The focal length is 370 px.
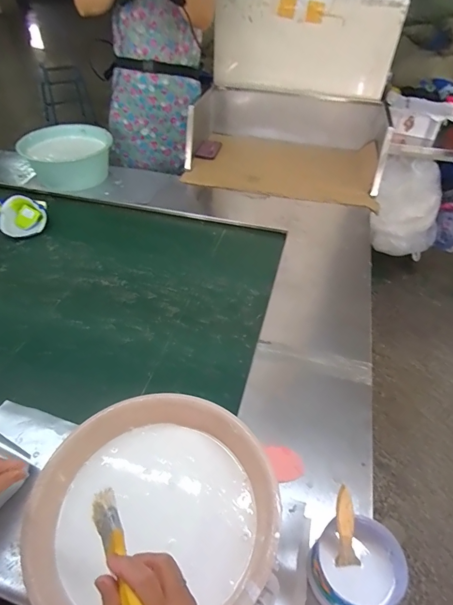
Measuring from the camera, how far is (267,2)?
1466mm

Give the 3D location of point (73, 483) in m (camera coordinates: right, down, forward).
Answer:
(-0.222, 0.264, 0.516)

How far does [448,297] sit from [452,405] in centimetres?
85.4

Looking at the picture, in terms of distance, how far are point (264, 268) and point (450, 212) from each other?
1.30 metres

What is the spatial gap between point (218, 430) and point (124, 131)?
1381 millimetres

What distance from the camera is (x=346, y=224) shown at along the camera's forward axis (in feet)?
4.07

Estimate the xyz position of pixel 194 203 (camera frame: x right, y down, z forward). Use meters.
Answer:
(-0.142, -0.428, 1.655)

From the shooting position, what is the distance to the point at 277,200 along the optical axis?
51.05 inches

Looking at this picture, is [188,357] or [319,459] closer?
[319,459]

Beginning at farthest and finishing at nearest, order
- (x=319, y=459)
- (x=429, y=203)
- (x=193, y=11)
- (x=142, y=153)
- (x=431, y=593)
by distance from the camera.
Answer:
(x=429, y=203)
(x=142, y=153)
(x=193, y=11)
(x=431, y=593)
(x=319, y=459)

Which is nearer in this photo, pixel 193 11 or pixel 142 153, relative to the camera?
pixel 193 11

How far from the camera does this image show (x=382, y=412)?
1.52 meters

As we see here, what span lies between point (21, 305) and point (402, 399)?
150.4 centimetres

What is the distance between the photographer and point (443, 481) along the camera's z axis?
1.35m

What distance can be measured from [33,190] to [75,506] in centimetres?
122.7

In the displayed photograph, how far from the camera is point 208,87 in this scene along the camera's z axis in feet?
5.41

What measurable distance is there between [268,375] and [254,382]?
36mm

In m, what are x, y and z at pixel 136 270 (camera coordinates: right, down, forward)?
(-0.257, -0.088, 1.054)

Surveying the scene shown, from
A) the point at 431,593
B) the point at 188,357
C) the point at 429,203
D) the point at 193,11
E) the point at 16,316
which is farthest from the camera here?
the point at 429,203

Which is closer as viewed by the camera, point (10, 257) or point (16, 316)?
point (16, 316)

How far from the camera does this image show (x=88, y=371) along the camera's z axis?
2.629 ft

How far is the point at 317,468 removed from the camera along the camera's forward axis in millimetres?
619

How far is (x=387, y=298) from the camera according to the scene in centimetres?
210.0
